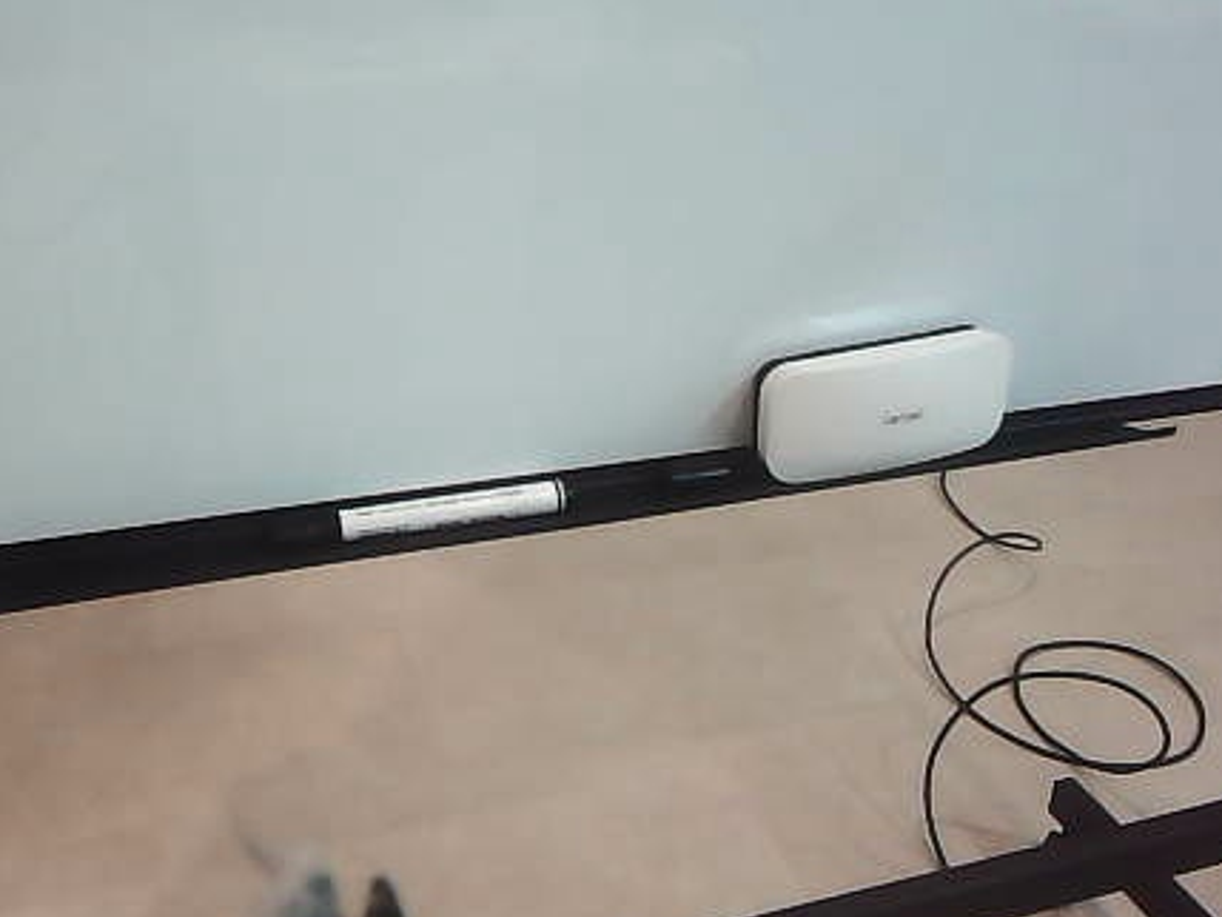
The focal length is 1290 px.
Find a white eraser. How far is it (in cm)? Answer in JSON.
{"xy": [887, 402], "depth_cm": 61.8}
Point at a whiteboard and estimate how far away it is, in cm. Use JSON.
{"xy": [249, 64], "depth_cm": 49.9}
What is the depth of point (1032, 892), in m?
0.858
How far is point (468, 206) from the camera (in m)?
0.550
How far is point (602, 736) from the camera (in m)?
1.474
